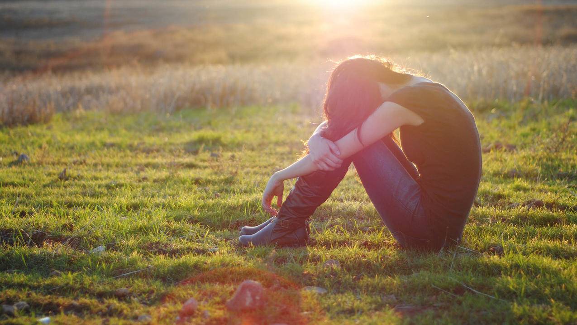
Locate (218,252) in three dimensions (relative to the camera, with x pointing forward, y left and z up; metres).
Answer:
(3.54, 0.56, -0.72)

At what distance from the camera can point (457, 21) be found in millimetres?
39688

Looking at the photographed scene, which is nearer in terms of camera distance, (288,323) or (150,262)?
(288,323)

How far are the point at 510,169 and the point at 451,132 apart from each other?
3337mm

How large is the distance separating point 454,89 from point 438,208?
872 cm

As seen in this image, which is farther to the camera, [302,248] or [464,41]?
[464,41]

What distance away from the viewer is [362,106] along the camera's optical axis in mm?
3037

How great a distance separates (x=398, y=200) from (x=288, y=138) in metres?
5.02

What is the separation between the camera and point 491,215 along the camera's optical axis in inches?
168

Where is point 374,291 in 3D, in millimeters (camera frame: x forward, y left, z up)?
(2934, -576, -859)

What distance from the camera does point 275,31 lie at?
126 ft

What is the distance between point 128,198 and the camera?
4879mm

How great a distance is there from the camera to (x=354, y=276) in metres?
3.15

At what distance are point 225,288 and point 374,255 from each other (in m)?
1.17

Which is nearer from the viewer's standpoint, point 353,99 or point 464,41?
point 353,99

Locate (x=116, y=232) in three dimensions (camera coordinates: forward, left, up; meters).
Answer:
(3.93, 1.54, -0.63)

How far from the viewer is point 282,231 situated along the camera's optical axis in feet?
11.7

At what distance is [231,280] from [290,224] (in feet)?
2.26

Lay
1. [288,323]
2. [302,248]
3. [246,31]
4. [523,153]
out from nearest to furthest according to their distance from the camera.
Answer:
[288,323], [302,248], [523,153], [246,31]

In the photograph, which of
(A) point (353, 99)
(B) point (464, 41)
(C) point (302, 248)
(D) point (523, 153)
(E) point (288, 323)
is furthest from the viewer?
(B) point (464, 41)

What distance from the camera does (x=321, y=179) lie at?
3221 millimetres

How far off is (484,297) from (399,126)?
120 cm

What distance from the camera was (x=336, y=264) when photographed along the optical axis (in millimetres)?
3289
